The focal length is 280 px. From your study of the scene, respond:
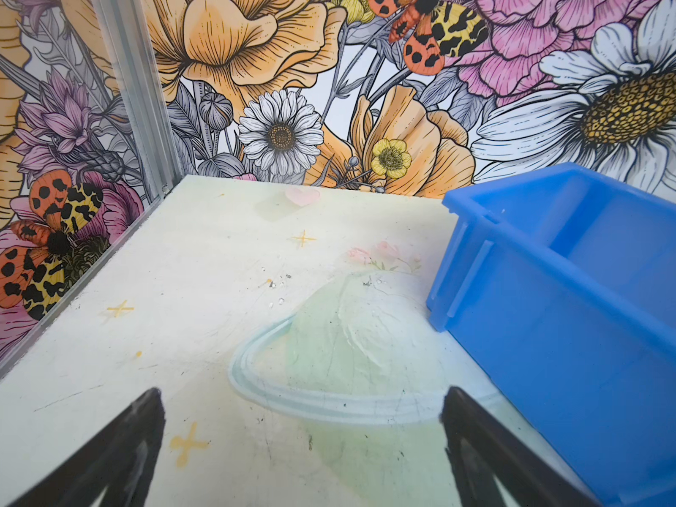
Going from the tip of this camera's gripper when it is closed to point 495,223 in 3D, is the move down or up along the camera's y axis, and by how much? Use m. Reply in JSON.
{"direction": "up", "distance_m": 0.067}

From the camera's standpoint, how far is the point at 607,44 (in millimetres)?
351

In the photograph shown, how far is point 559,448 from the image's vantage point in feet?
0.67

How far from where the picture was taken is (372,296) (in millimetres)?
288

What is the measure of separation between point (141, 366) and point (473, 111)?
458 mm

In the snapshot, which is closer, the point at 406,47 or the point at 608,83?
the point at 406,47

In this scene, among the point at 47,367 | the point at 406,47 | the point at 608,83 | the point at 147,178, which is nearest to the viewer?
the point at 47,367

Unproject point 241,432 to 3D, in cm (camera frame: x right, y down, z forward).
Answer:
(-6.5, 11.1, 18.8)

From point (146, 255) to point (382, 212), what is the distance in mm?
298

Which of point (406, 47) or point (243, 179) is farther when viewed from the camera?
point (243, 179)

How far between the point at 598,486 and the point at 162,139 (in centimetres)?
54.9

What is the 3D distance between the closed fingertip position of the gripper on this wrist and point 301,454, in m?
0.12

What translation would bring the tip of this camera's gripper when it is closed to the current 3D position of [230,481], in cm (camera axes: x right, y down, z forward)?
(-5.3, 8.0, 7.3)

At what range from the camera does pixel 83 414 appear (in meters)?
0.18

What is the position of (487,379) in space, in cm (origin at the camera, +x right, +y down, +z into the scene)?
(11.4, 9.1, 24.0)

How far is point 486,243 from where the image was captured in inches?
7.73

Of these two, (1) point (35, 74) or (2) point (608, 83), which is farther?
(2) point (608, 83)

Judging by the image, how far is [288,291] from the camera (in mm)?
280

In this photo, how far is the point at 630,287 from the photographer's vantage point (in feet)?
0.87

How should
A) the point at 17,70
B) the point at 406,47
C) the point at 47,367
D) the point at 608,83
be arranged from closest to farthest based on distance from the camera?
the point at 47,367 → the point at 17,70 → the point at 406,47 → the point at 608,83

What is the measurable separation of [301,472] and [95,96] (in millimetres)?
419

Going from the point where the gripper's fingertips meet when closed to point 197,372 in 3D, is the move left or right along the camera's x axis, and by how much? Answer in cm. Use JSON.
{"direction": "left", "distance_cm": 9.7}

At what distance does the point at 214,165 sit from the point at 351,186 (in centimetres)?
22.8

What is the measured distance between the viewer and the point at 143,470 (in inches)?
3.06

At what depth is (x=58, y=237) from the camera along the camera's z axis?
0.907 feet

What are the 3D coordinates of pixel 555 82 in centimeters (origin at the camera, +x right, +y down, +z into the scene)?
(26.2, -19.5, 37.4)

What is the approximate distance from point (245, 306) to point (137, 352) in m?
0.09
